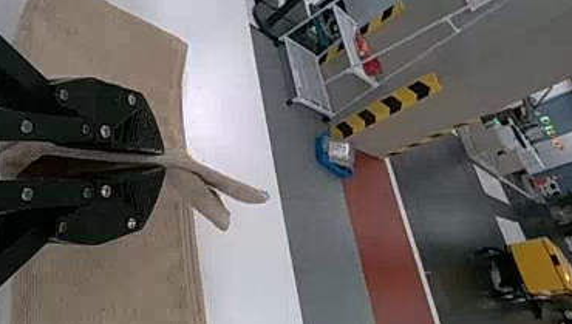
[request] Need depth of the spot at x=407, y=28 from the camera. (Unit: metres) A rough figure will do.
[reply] 2.2 m
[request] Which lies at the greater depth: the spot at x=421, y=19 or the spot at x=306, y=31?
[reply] the spot at x=306, y=31
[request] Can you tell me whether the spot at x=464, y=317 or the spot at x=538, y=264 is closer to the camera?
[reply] the spot at x=464, y=317
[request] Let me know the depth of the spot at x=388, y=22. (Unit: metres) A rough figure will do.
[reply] 2.3 m
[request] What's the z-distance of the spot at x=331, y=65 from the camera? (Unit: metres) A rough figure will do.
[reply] 2.6 m
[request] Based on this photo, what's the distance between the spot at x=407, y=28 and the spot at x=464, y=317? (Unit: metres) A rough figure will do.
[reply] 2.5 m
